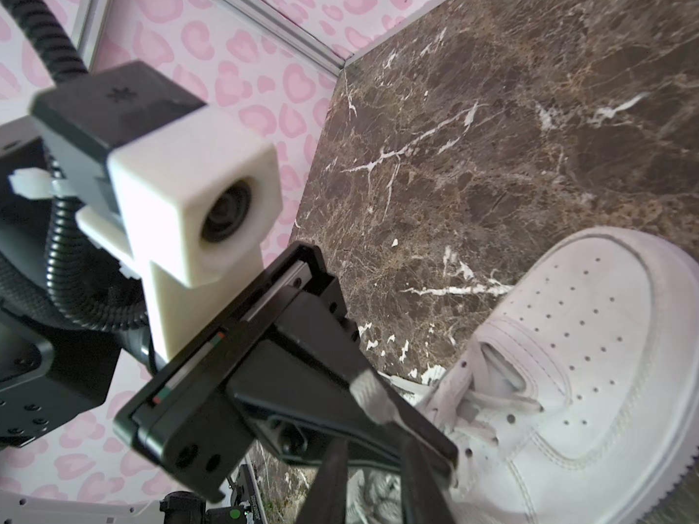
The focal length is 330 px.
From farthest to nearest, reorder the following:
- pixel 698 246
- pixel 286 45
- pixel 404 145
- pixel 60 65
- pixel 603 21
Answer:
pixel 286 45, pixel 404 145, pixel 603 21, pixel 698 246, pixel 60 65

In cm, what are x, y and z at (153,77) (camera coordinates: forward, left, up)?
(8.3, 4.6, 4.1)

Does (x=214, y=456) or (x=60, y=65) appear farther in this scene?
(x=214, y=456)

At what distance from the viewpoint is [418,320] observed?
0.313 meters

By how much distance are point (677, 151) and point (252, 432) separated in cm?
25.3

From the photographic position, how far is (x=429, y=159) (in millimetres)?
358

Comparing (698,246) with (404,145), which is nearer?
(698,246)

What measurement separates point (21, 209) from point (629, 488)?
267 millimetres

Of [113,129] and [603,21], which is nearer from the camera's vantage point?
[113,129]

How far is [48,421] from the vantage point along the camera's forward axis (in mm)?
182

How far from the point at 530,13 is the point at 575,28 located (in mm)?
60

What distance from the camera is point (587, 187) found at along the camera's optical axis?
20.6 centimetres

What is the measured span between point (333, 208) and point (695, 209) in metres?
0.440

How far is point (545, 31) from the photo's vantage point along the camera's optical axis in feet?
0.868

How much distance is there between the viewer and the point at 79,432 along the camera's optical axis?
0.685 meters

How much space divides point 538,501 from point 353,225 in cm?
37.0

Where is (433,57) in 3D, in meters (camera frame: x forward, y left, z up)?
(0.402, -0.104, 0.234)

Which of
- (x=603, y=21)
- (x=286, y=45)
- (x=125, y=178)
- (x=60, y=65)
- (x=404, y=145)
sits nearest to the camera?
(x=125, y=178)

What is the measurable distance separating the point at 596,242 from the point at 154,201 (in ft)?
0.586

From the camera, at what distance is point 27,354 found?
6.53 inches

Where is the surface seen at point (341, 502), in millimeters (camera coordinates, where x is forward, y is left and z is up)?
(73, 2, -51)

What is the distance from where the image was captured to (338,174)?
0.559 metres

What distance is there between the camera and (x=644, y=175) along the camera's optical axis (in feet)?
0.591
